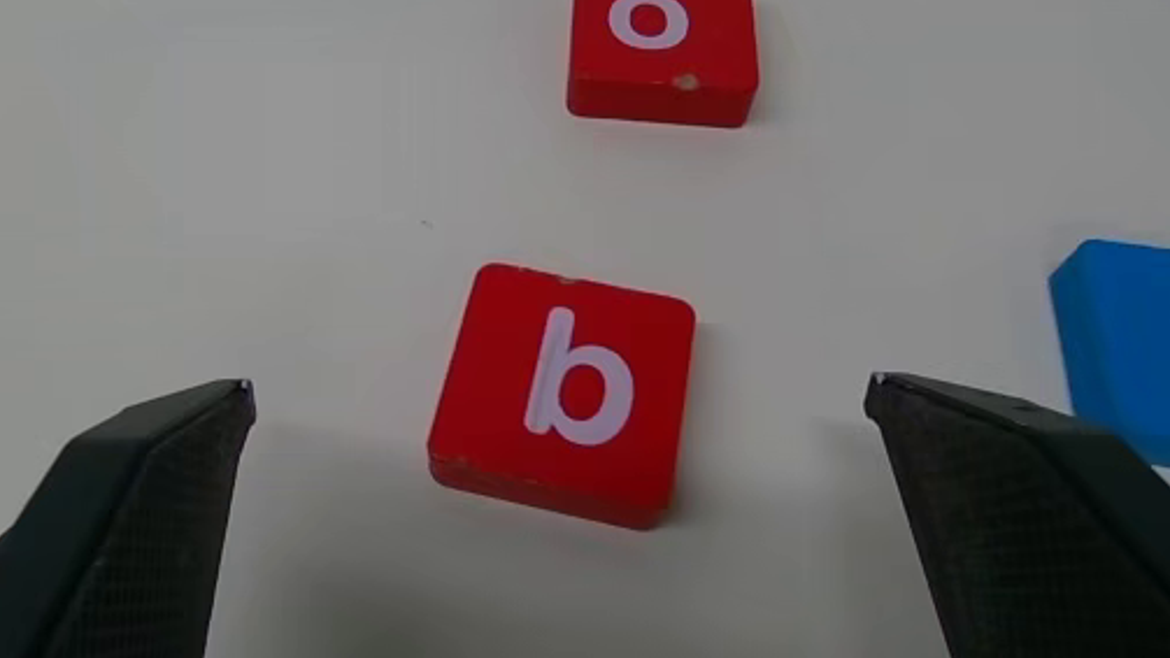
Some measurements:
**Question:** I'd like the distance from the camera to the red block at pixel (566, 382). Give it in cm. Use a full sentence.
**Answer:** In this image, the depth of the red block at pixel (566, 382) is roughly 11.6 cm.

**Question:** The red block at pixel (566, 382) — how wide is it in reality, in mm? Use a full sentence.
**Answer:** To grasp the red block at pixel (566, 382), the gripper must open about 29 mm.

